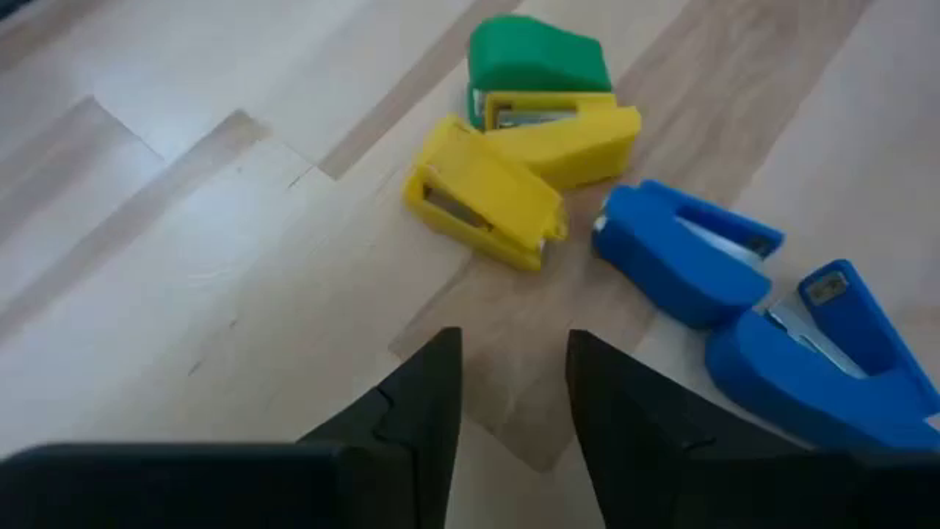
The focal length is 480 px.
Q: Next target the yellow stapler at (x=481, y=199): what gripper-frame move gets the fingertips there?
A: 0.008m left, then 0.032m up, then 0.012m forward.
